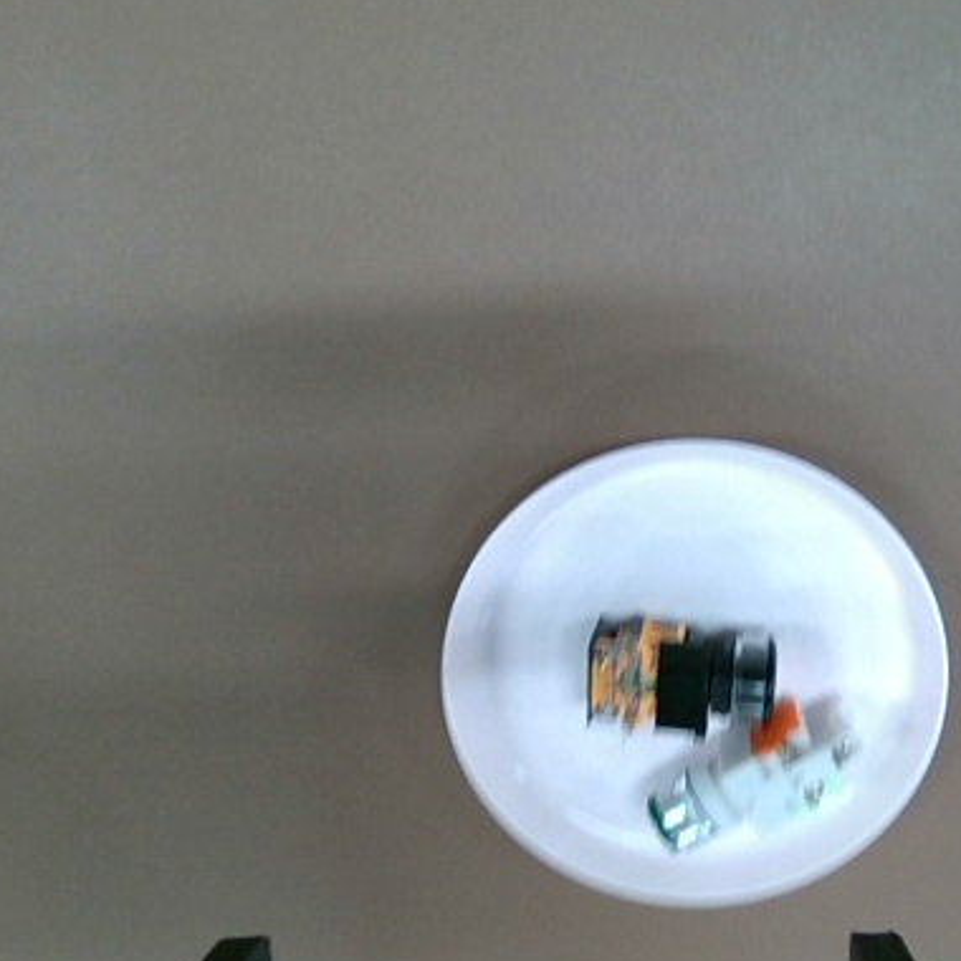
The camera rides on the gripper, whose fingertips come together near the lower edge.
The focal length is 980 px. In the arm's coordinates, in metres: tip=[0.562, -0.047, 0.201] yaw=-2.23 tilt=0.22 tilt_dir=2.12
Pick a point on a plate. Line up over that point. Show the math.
Plate: pixel (684, 529)
Going straight down, the gripper lands at: (634, 580)
Offset right in the image ≈ 0.018 m
Offset up in the image ≈ 0.019 m
Image right, in the arm's axes = (cos(yaw), sin(yaw)) = (cos(-2.23), sin(-2.23)) = (-0.612, -0.790)
Image up, in the arm's axes = (-sin(yaw), cos(yaw)) = (0.790, -0.612)
Move = offset right · image right + offset up · image up = 0.018 · (-0.612, -0.790) + 0.019 · (0.790, -0.612) = (0.004, -0.026) m
Target = tip + move = (0.562, -0.047) + (0.004, -0.026) = (0.566, -0.073) m
Distance to move = √(0.004² + (-0.026)²) = 0.026 m
Lined up before moving (within 0.02 m)? 0.026 ≥ 0.02, so no
